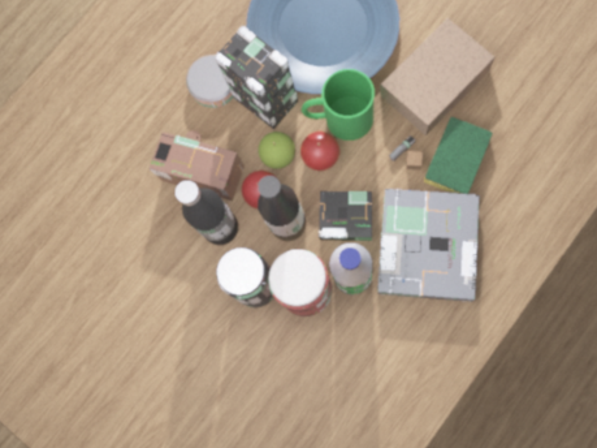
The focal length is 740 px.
Of the bottle at (351, 268) and the plate at (325, 17), the lower depth value goes to the bottle.
The camera is separated from the box at (258, 77) by one hundred ten centimetres.
The range from the camera to pixel (454, 84) is one hundred nineteen centimetres.
Looking through the camera, pixel (448, 137) is about one hundred nineteen centimetres away.
Measured from the camera, pixel (232, 227) is one hundred eighteen centimetres away.
The range from the camera to pixel (360, 227) is one hundred eighteen centimetres.
